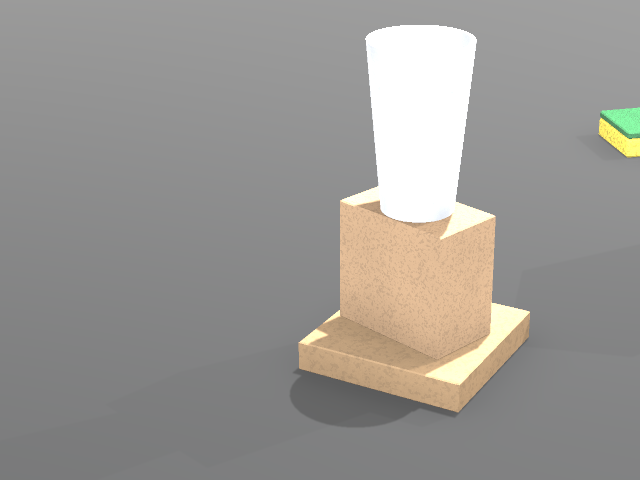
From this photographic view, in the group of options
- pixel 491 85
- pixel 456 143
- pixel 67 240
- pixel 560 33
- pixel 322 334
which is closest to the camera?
pixel 456 143

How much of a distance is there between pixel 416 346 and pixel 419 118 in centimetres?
14.9

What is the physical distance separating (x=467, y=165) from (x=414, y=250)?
0.400 m

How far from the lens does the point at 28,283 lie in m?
1.021

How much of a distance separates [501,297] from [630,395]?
0.504 feet

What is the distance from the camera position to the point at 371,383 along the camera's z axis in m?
0.873

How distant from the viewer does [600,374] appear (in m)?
0.890

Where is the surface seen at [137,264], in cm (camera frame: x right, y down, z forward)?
(-13.8, 1.9, 105.1)

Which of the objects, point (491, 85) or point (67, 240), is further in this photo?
point (491, 85)

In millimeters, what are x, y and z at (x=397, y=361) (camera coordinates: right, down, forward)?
(48, 76, 866)

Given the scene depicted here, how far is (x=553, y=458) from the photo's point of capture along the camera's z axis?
2.626ft

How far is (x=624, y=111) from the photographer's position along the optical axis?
1297mm

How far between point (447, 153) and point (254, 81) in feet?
2.178

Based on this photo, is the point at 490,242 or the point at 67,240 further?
the point at 67,240

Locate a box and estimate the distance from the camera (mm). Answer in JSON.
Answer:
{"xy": [417, 274], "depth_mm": 856}

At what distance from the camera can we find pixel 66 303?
38.99 inches

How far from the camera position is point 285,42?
5.294ft

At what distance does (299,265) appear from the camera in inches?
41.20
